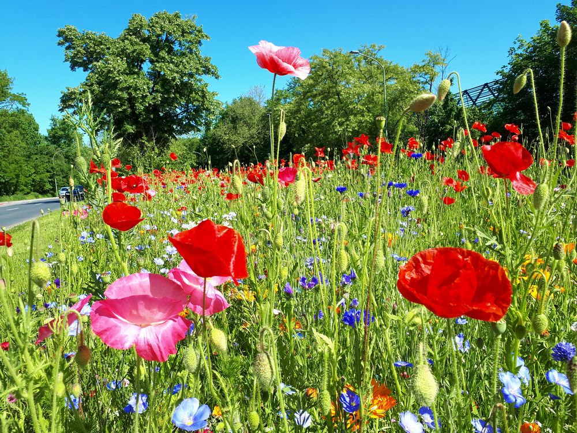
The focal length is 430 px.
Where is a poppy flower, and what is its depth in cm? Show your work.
Location: (456, 283)
Endpoints: (399, 271), (510, 296)
Apparent span = √((510 − 399)² + (296 − 271)²) = 114 px
True span ≈ 7.1 cm
Distance from the camera = focal length × true span ÷ apparent span = 430 × 7.1 ÷ 114 = 26.8 cm
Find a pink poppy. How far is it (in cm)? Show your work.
Location: (142, 315)
Endpoints: (91, 312), (191, 322)
Apparent span = √((191 − 91)² + (322 − 312)²) = 100 px
True span ≈ 6.5 cm
Distance from the camera = focal length × true span ÷ apparent span = 430 × 6.5 ÷ 100 = 27.9 cm
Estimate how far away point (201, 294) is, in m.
0.317
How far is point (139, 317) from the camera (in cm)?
28.0
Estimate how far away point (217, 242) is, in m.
0.274
